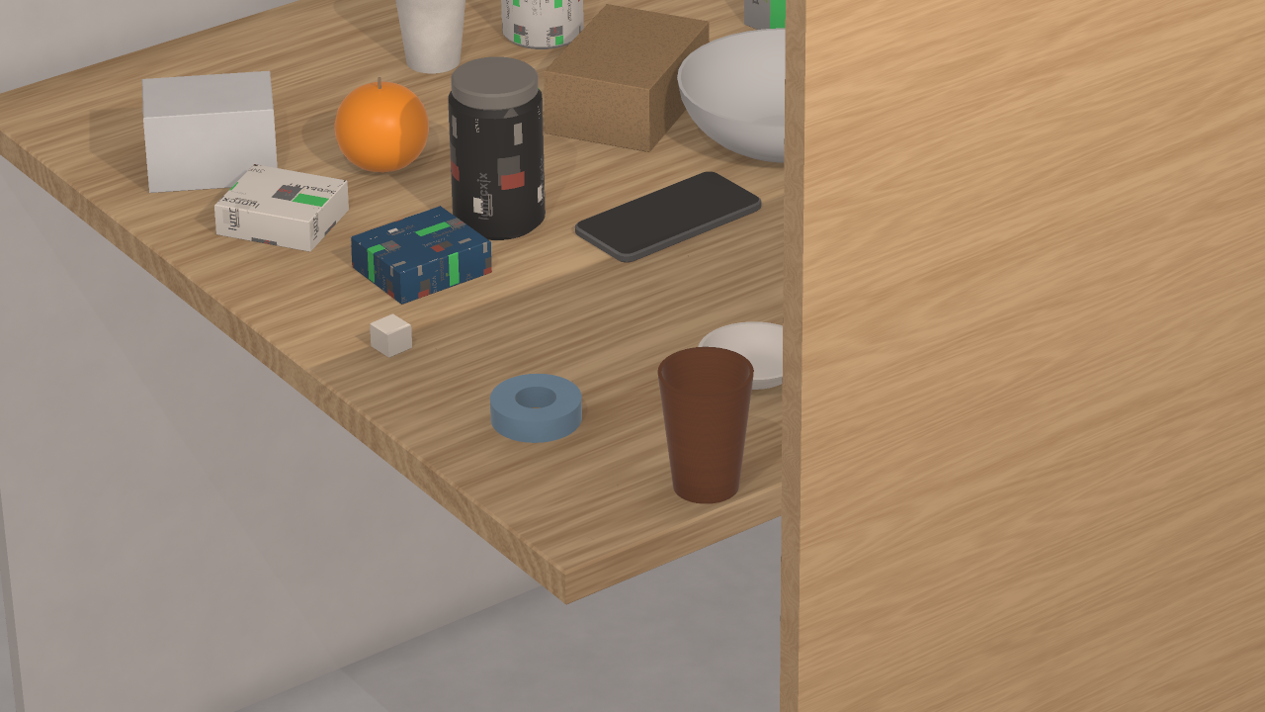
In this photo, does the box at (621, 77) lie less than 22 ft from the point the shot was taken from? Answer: Yes.
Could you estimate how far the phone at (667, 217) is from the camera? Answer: 11.0 ft.
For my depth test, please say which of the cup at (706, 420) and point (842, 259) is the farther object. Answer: The cup at (706, 420).
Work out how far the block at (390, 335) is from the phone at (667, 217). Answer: 1.0 ft.
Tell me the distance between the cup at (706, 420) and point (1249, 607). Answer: 1.4 ft.
